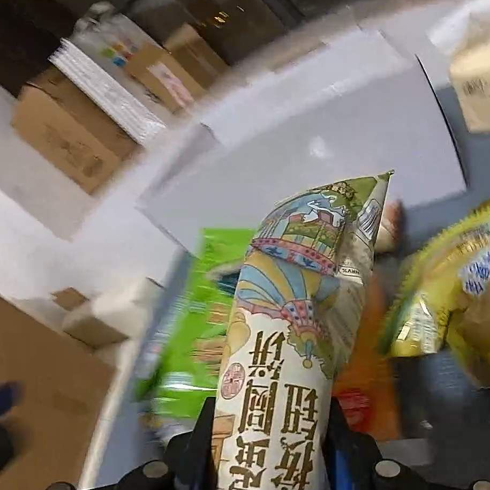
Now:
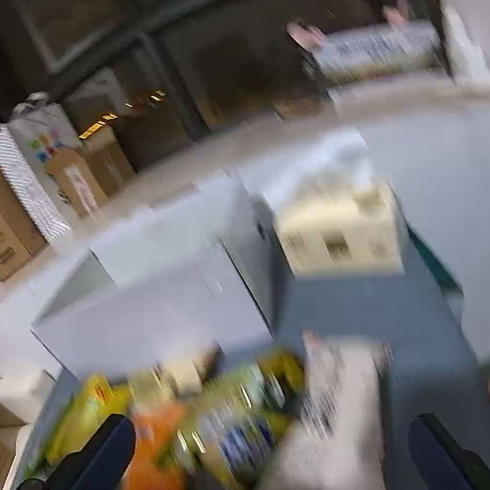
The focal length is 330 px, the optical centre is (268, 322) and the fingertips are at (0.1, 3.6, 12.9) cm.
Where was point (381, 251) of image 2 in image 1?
out of view
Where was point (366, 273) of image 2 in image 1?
out of view
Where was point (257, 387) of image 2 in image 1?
out of view
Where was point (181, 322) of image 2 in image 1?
[345, 162]
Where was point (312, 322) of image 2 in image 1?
out of view
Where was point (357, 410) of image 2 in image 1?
out of view
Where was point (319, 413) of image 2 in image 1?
out of view
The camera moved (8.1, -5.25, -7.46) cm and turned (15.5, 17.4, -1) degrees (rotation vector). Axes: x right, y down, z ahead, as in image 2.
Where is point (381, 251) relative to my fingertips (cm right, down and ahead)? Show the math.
Same point in image 1: out of view, so can't triangulate
Depth ≈ 32.9 cm
Right of the camera ≈ 12.0 cm
Down from the camera ≈ -7.5 cm
From the fingertips = (right, down, depth) − fingertips = (12.0, -7.5, 32.9) − (0.1, 3.6, 12.9) = (11.9, -11.1, 20.0) cm
Would the fingertips close on that exact spot? no
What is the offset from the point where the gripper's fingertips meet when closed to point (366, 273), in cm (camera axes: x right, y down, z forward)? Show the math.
Same point in image 1: out of view, so can't triangulate
Depth ≈ 35.8 cm
Right of the camera ≈ 11.0 cm
Down from the camera ≈ -5.5 cm
From the fingertips = (right, down, depth) − fingertips = (11.0, -5.5, 35.8) − (0.1, 3.6, 12.9) = (10.9, -9.1, 22.9) cm
Would the fingertips close on that exact spot? no
